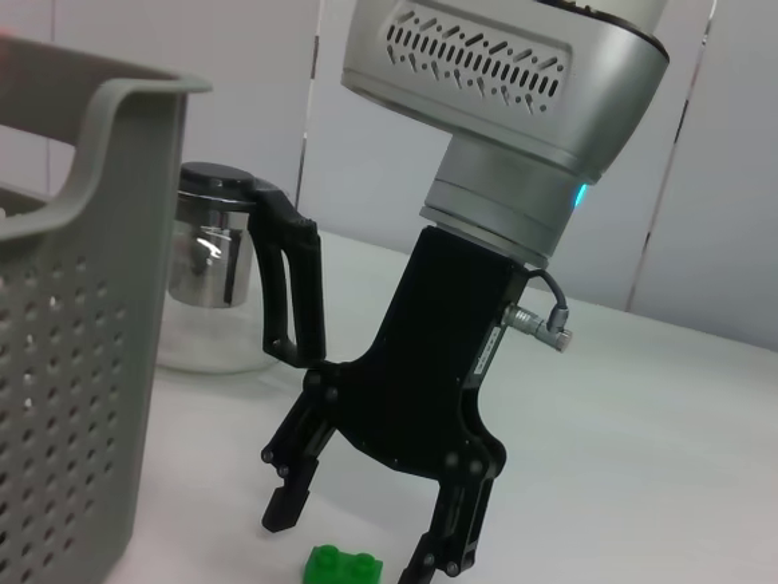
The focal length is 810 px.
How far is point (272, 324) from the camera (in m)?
0.506
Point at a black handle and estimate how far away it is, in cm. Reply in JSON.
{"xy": [307, 288], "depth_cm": 48.6}
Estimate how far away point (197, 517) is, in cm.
37.5
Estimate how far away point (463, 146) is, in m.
0.281
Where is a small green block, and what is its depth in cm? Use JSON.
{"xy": [343, 569], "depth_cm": 34.5}
